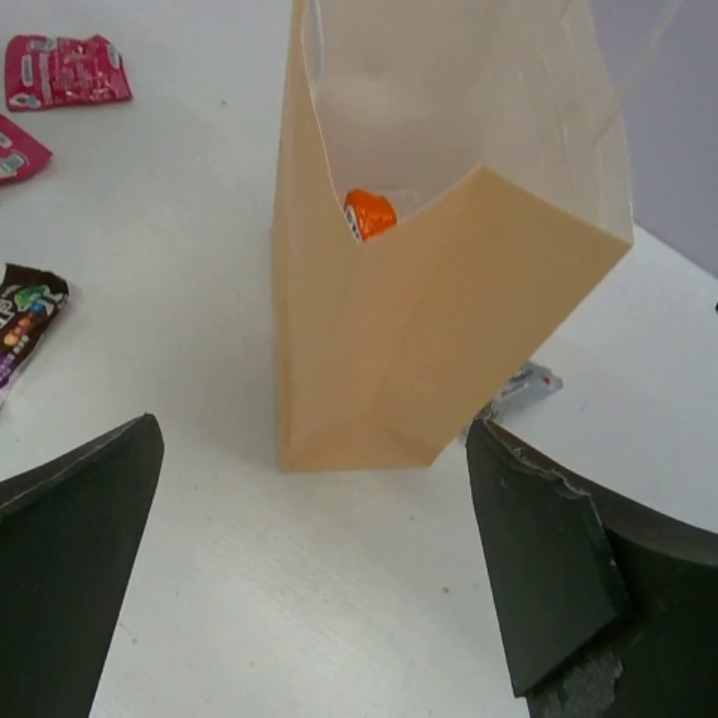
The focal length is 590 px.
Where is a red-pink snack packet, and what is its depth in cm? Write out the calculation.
Position in the image: (50, 71)
Endpoints: (5, 73), (124, 73)
Size in the image = 124 - 5 = 119 px
Physical size ≈ 10.2 cm
Distance = focal length * physical size / size in the image = 590 * 10.2 / 119 = 50.6 cm
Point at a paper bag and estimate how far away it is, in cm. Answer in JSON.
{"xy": [468, 111], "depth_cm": 36.1}
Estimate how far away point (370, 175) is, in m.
0.436
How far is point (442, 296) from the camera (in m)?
0.237
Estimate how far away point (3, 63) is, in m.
0.524
